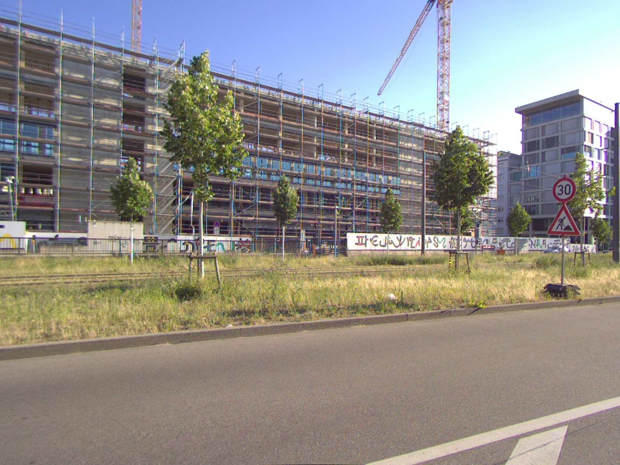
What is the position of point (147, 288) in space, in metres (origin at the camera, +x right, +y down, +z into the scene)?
(-3.64, 1.21, 8.68)

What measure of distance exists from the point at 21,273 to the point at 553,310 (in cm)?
1808

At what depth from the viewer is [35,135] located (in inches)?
1396

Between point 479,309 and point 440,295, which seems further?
point 440,295

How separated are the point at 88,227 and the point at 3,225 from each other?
18.9 ft

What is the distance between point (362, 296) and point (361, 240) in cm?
4061

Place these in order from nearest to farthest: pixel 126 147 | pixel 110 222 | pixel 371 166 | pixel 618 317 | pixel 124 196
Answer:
pixel 618 317, pixel 124 196, pixel 110 222, pixel 126 147, pixel 371 166

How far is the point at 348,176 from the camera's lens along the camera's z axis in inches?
2164

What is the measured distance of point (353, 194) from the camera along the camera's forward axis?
56.7m

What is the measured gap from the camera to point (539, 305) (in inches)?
342

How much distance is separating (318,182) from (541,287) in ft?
149

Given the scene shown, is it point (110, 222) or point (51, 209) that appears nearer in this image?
point (110, 222)

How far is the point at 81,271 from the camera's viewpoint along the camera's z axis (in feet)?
54.5

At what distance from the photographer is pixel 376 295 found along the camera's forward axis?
8420 mm

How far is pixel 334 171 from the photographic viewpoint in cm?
5440

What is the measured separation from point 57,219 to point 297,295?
3836 cm

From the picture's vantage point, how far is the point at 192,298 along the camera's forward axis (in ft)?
27.9

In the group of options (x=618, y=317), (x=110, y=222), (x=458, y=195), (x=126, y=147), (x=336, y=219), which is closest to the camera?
(x=618, y=317)

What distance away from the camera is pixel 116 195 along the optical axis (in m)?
22.0

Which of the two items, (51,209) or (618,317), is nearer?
(618,317)

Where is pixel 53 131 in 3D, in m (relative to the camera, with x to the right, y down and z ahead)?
(-24.80, -9.42, 37.64)

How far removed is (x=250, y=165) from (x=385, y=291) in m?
40.5

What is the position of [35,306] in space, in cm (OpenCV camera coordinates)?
(-513, 133, 727)
